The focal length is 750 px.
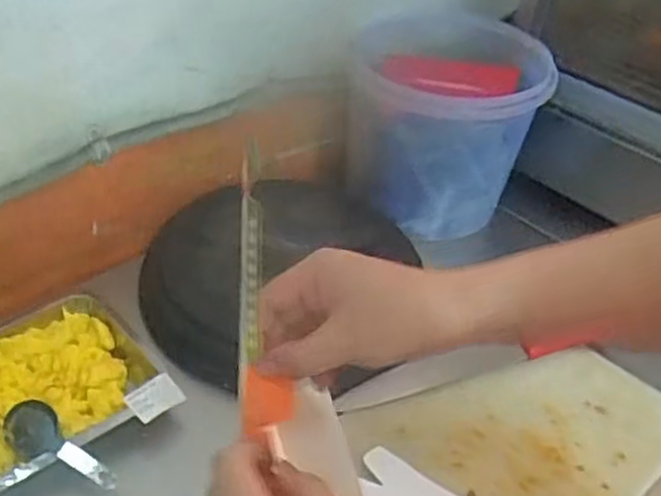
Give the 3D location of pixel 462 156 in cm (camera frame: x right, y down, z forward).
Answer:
(15.8, -11.4, 98.3)

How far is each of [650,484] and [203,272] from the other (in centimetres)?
50.7

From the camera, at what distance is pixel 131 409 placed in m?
0.762

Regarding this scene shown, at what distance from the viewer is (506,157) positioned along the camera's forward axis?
3.220 feet

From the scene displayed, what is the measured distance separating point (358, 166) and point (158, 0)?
40.6 centimetres

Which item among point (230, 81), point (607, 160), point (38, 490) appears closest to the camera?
point (38, 490)

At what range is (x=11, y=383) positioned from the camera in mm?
774

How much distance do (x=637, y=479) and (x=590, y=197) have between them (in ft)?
1.466

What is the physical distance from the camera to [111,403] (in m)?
0.793

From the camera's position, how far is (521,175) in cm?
111.9

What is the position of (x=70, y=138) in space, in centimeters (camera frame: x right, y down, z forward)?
(-31.1, -13.3, 85.6)

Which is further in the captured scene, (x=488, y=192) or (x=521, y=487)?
(x=488, y=192)

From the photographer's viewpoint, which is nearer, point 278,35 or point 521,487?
point 521,487

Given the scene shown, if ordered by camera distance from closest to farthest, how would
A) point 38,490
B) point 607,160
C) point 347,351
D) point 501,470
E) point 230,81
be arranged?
point 347,351, point 38,490, point 501,470, point 230,81, point 607,160

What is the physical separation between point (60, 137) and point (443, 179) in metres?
0.492

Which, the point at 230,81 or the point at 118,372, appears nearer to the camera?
the point at 118,372

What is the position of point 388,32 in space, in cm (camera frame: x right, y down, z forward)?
(7.4, -29.5, 105.8)

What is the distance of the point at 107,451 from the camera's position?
779 mm

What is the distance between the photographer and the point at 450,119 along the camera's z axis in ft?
3.098

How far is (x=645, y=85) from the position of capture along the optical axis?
113.6 centimetres

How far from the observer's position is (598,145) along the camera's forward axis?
110.1 centimetres

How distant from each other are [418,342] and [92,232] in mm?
635

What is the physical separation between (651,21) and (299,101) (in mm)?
480
